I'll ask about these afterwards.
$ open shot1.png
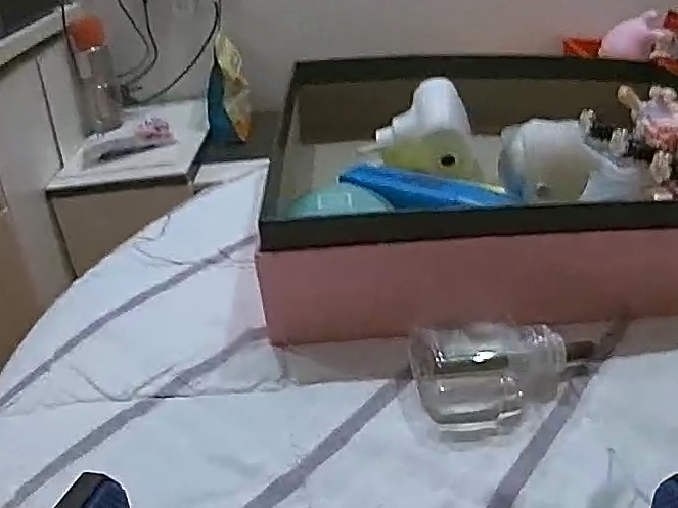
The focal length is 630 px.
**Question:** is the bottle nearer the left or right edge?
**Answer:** right

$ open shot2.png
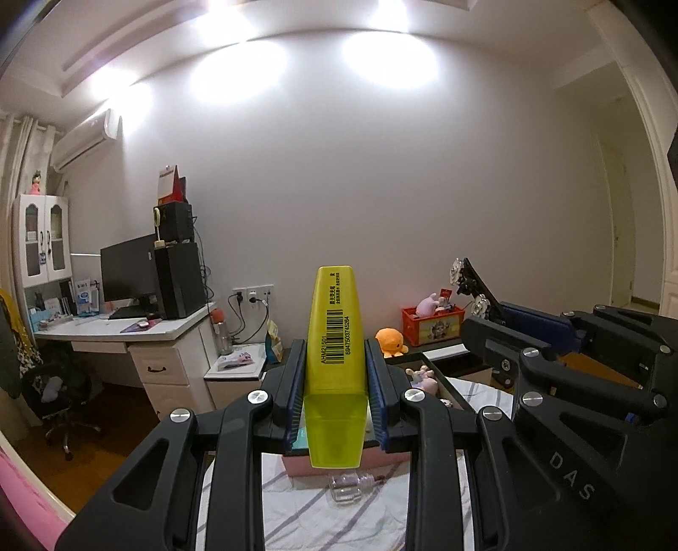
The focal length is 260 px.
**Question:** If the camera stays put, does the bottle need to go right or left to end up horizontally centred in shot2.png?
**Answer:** right

